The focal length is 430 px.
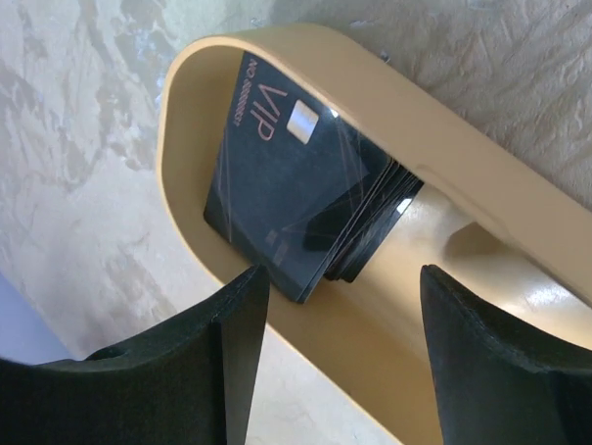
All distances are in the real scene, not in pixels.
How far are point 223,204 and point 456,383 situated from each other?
0.110m

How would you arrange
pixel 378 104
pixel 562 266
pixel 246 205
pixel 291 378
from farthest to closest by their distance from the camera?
1. pixel 291 378
2. pixel 246 205
3. pixel 378 104
4. pixel 562 266

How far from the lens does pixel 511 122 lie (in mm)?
118

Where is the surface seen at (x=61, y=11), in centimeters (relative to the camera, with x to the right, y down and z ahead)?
(-12.1, -10.9, 23.7)

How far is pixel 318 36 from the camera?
0.410 feet

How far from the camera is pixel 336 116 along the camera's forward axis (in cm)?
11.8

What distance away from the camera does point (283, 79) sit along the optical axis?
123 mm

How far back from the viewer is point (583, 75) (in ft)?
0.334

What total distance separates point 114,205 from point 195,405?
258 millimetres

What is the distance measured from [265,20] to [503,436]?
15.0 cm

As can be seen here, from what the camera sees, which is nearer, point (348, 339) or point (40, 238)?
point (348, 339)

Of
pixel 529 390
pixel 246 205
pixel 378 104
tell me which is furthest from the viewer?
pixel 246 205

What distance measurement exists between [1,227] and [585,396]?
603mm

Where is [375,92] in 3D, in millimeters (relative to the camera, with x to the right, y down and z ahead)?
(21, -34, 111)

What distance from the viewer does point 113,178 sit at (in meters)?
0.292

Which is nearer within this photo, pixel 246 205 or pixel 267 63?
pixel 267 63

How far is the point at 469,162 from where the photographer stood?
103 millimetres

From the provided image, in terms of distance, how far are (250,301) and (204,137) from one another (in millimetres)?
68

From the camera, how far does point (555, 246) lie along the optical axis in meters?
0.091

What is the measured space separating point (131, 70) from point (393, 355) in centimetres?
18.6

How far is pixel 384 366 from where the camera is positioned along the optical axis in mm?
170

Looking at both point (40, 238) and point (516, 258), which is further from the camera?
point (40, 238)

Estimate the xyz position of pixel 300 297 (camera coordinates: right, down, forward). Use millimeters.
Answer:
(2, 30, 171)
